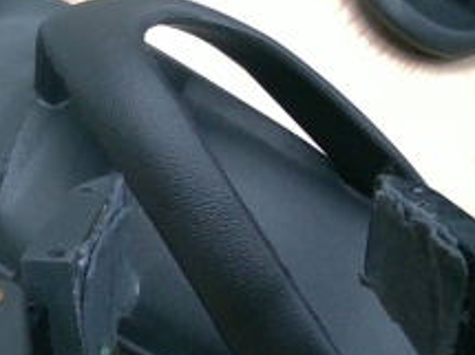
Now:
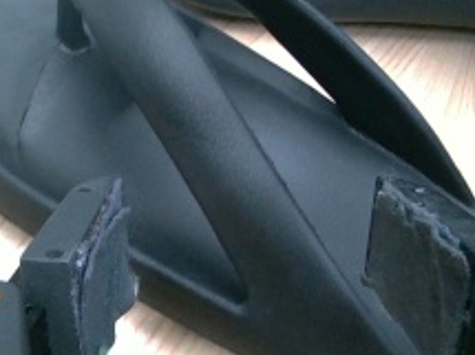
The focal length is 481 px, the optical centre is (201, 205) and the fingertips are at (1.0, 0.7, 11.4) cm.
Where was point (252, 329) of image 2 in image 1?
out of view
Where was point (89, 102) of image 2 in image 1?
[70, 162]
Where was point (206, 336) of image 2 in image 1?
out of view
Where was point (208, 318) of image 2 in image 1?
out of view
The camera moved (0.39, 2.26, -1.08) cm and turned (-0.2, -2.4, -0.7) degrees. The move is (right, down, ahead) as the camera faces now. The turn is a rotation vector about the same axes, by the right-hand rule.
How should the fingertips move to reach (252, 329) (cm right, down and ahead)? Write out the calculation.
Same point in image 1: out of view, so can't triangulate
Depth by eye ≈ 14.1 cm
Right of the camera = (x − centre x) × depth / focal length = (252 − 201) × 14.1 / 481 = 1.5 cm
Down from the camera = (y − centre y) × depth / focal length = (329 − 205) × 14.1 / 481 = 3.6 cm
From the fingertips = (right, down, depth) − fingertips = (1.5, 3.6, 14.1) − (1.0, 0.7, 11.4) = (0.5, 2.9, 2.7) cm
Is that point where the fingertips would close? no
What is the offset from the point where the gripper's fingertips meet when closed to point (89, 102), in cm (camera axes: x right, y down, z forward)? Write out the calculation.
Same point in image 1: (70, 162)
Lens distortion: small
Without the rotation = (70, 162) rotated by (0.2, 2.4, 0.7) degrees = (92, 159)
Parallax in y = 159 − 102 = 57 px
Pixels from centre = 159 − 205 = -46 px
Depth = (focal length × move down − pixels from centre × move ahead) / parallax = (481 × 2.26 − (-46) × (-1.08)) / 57 = (1087.06 − 49.68) / 57 = 1037.38 / 57 = 18.2 cm
Right of the camera = (x − centre x) × depth / focal length = (89 − 201) × 18.2 / 481 = -4.2 cm
Down from the camera = (y − centre y) × depth / focal length = (102 − 205) × 18.2 / 481 = -3.9 cm
From the fingertips = (right, down, depth) − fingertips = (-4.2, -3.9, 18.2) − (1.0, 0.7, 11.4) = (-5.2, -4.6, 6.8) cm
Is that point where the fingertips would close? no
